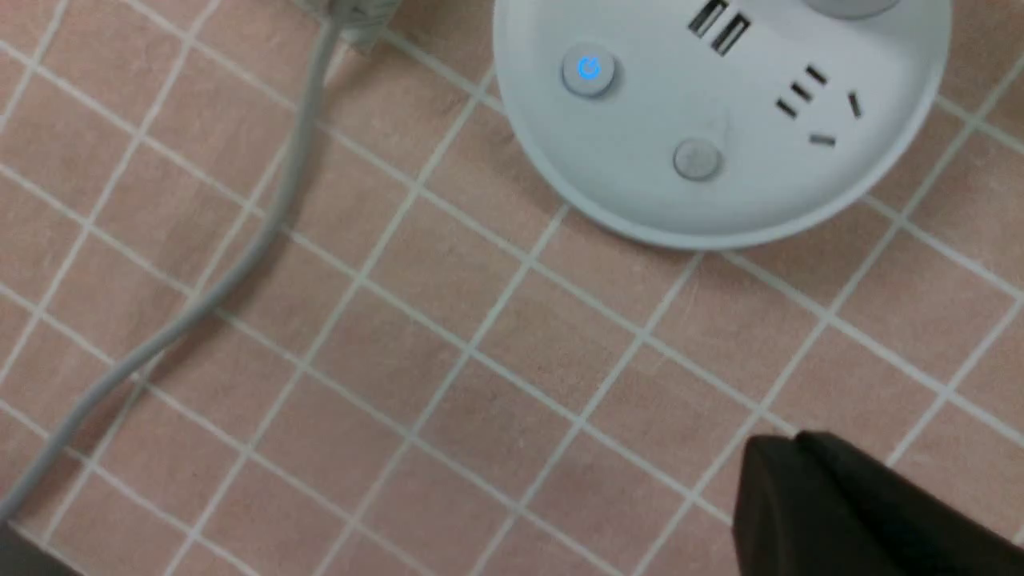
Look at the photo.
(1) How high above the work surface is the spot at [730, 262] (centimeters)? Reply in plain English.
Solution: It's 0.0 cm up.
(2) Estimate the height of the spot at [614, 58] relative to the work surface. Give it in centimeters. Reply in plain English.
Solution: Its height is 3.2 cm.
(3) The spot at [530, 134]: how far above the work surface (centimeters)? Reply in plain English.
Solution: It's 2.8 cm up.
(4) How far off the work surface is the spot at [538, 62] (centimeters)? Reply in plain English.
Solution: It's 3.1 cm up.
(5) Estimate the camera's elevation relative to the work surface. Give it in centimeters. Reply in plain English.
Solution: The camera is at 25.8 cm.
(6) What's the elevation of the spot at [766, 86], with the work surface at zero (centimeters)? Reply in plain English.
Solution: It's 3.1 cm up.
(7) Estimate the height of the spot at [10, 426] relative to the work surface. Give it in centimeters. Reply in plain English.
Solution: It's 0.0 cm up.
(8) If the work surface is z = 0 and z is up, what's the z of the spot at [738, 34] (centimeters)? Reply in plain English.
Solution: It's 3.1 cm up.
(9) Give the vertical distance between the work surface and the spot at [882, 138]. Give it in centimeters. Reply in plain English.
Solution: It's 2.9 cm up.
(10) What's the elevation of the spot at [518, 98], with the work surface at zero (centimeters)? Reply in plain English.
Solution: Its height is 2.8 cm.
